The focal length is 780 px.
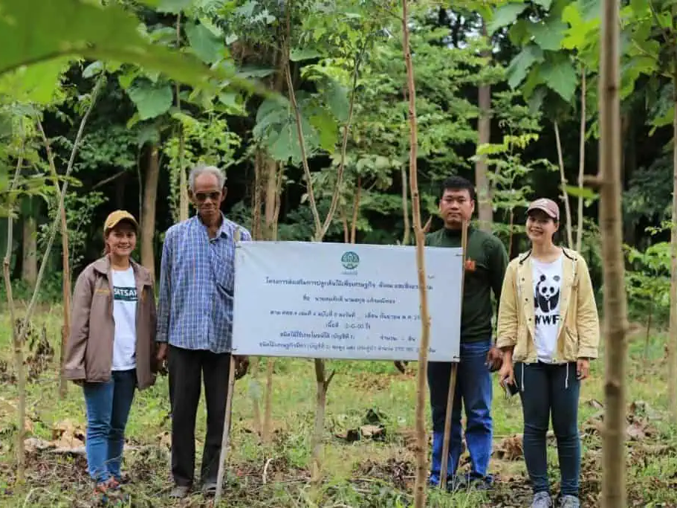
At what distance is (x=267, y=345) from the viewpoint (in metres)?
3.87

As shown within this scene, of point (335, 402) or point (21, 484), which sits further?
point (335, 402)

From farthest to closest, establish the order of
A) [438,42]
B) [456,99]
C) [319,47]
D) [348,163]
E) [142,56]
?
[438,42]
[456,99]
[348,163]
[319,47]
[142,56]

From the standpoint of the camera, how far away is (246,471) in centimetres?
453

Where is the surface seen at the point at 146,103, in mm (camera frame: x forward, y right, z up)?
(4226, -1030, 811)

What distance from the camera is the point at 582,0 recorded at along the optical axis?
11.6 ft

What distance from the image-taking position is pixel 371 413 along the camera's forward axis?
19.6 ft

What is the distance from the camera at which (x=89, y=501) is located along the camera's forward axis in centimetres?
400

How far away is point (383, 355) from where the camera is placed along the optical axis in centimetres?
383

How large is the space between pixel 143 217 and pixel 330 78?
11.5 meters

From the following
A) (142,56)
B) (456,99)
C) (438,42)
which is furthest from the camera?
(438,42)

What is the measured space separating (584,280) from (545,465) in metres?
0.99

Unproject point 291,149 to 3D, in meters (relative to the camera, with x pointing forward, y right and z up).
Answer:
(3.83, -0.23, 0.51)

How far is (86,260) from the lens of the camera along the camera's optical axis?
1732 cm

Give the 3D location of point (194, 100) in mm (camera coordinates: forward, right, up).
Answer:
(4268, -783, 836)

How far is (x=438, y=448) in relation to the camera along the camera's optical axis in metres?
4.48

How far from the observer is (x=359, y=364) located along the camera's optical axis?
892 cm

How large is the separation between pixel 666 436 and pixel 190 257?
3.56 m

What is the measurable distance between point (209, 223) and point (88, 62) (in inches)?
88.5

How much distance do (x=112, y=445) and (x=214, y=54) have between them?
85.6 inches

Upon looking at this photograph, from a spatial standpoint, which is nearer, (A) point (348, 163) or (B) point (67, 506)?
(B) point (67, 506)

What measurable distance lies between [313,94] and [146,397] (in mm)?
3762

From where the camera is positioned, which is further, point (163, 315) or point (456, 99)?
point (456, 99)
